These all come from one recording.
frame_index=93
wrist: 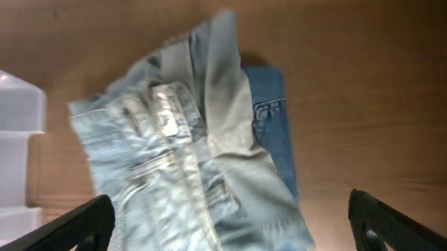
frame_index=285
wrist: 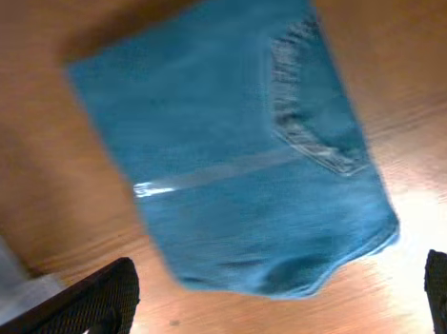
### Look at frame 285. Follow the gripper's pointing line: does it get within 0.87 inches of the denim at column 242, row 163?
no

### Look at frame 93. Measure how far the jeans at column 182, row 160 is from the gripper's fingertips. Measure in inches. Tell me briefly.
Close to 5.1 inches.

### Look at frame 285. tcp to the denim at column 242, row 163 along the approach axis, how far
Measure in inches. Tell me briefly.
Looks like 7.1 inches.

